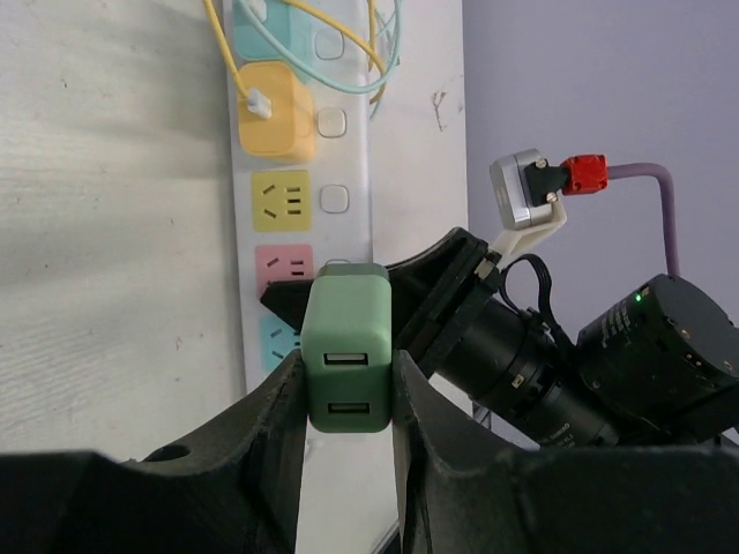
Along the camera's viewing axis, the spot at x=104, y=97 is 208 millimeters out.
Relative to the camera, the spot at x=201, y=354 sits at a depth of 260 millimeters.
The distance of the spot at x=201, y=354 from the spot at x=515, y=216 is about 193 millimeters.
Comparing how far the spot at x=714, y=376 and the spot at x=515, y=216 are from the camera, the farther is the spot at x=515, y=216.
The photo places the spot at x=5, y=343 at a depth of 179 millimeters.
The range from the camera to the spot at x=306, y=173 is 251 millimeters.
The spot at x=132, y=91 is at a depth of 219 millimeters.
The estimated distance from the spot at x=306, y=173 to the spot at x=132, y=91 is 93 millimeters.
